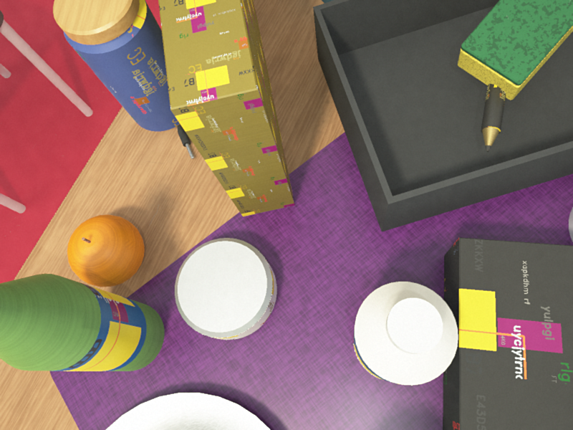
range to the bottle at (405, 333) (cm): 25.8
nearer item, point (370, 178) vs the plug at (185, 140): point (370, 178)
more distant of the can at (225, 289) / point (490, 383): can at (225, 289)
